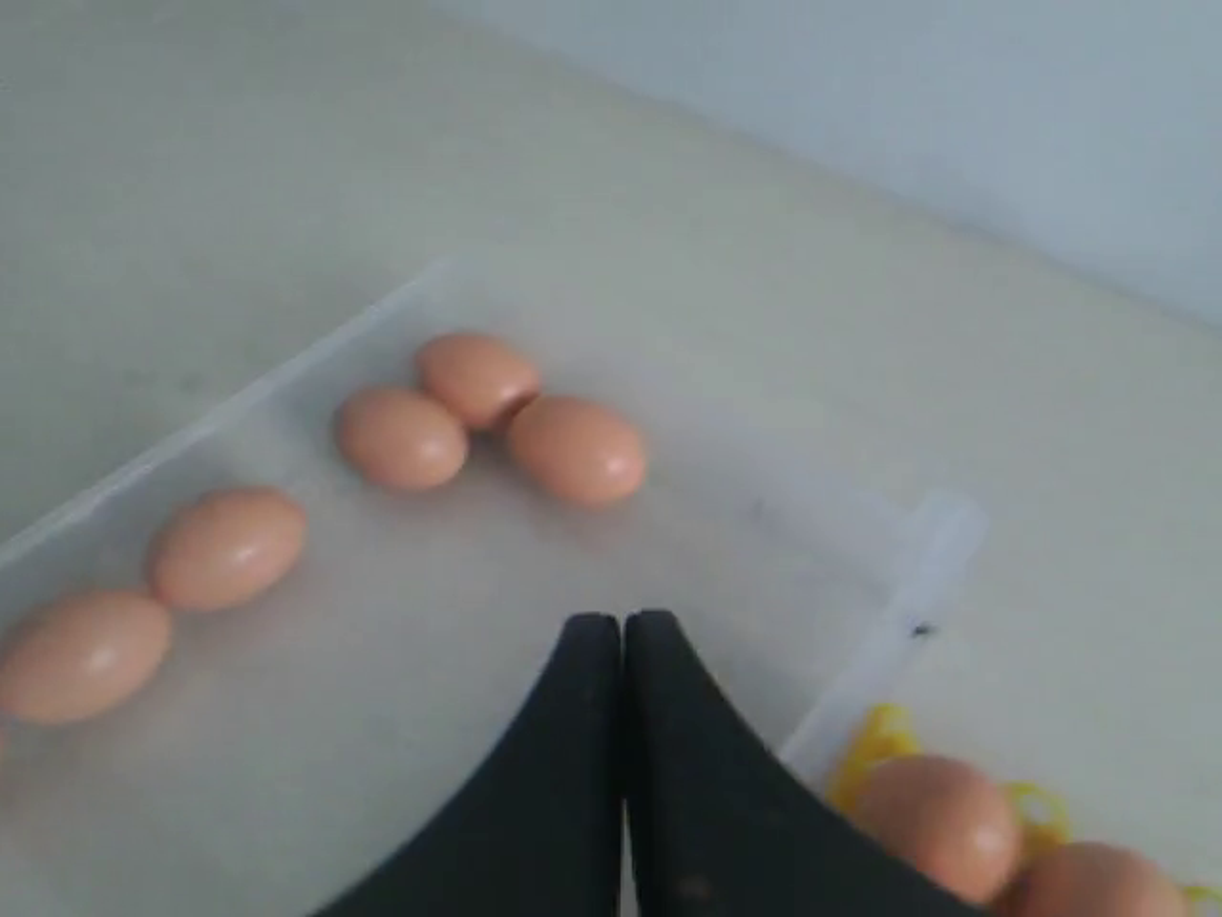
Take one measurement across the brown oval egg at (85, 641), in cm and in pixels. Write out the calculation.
Real span ≈ 4.0 cm
Edges: (85, 595), (85, 719)
Span in the image = 719 - 595 = 124 px
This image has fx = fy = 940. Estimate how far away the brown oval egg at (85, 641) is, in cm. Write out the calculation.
Distance = focal length · real span / span in the image = 940 · 4.0 / 124 = 30.3 cm
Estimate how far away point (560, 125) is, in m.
0.568
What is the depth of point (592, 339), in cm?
45.3
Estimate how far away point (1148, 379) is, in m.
0.438
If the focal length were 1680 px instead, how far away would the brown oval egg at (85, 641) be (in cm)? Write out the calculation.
Distance = focal length · real span / span in the image = 1680 · 4.0 / 124 = 54.2 cm
